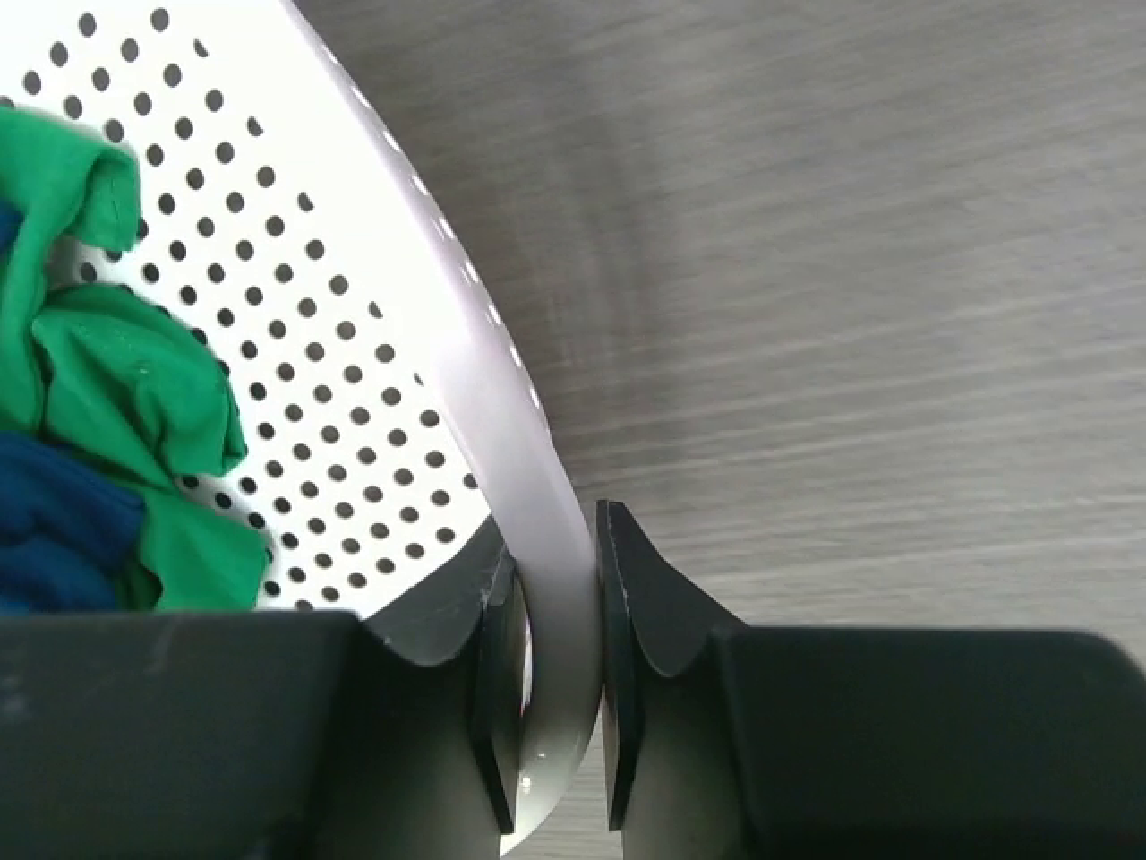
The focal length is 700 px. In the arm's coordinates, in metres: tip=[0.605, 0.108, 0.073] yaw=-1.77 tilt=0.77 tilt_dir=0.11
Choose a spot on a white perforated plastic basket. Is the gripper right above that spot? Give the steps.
White perforated plastic basket: at (513, 423)
Spot straight below the gripper: (614, 469)
Error right in the picture ≈ 0.006 m (measured parallel to the ground, though from here the point appears left of the landing spot)
Error up in the picture ≈ 0.026 m
Picture right, in the arm's axes = (cos(yaw), sin(yaw)) = (cos(-1.77), sin(-1.77)) = (-0.198, -0.980)
Picture up, in the arm's axes = (-sin(yaw), cos(yaw)) = (0.980, -0.198)
Move = error right * picture right + error up * picture up = 0.006 * (-0.198, -0.980) + 0.026 * (0.980, -0.198) = (0.024, -0.011) m
Goal = tip + move = (0.605, 0.108) + (0.024, -0.011) = (0.629, 0.097) m
Length of the move = sqrt(0.024^2 + (-0.011)^2) = 0.026 m
Lined up (within 0.02 m)? 0.026 >= 0.02, so no
